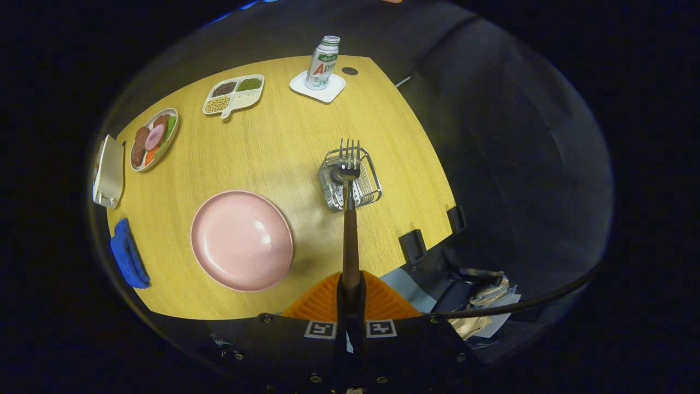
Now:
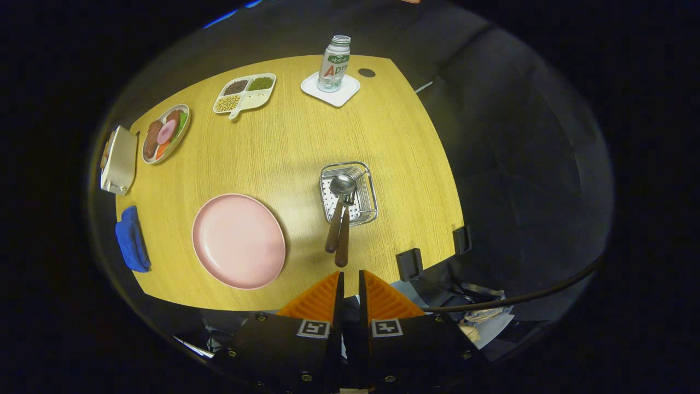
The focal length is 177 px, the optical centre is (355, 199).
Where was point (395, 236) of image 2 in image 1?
[394, 219]
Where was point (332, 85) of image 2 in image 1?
[321, 82]
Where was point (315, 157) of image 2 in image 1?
[311, 151]
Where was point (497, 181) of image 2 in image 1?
[481, 165]
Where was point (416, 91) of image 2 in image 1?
[397, 85]
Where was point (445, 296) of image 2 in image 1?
[445, 283]
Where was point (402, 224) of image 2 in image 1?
[400, 207]
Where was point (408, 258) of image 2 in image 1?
[410, 240]
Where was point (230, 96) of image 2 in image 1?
[219, 97]
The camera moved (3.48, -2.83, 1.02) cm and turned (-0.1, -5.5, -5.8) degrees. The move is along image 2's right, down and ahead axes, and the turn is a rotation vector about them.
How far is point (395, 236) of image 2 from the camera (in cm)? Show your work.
Match in image 1: (394, 219)
Lens distortion: too large to triangulate
Depth by eye ≈ 37.0 cm
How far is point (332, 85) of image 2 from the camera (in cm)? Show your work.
Match in image 1: (321, 82)
Lens distortion: too large to triangulate
Depth by eye ≈ 35.4 cm
